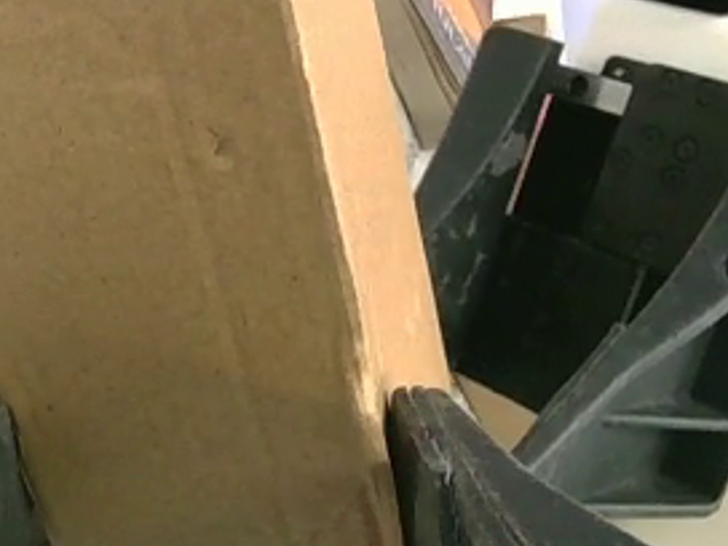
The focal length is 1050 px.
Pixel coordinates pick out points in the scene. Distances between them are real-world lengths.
How far does the spot at (450, 65) sit from the spot at (608, 370)?
about 18.7 cm

How far does the spot at (678, 177) sit from the spot at (172, 349)?
about 18.3 cm

How far does the spot at (12, 287) sit from the spot at (416, 282)?
about 7.3 cm

Say how much deeper the spot at (678, 177) sits than the spot at (416, 282).
about 9.9 cm

Please compare the spot at (608, 370) and the spot at (172, 349) and say which is nearer to the camera.
the spot at (172, 349)

The spot at (12, 287) and the spot at (450, 65): which one is nearer to the camera?
the spot at (12, 287)

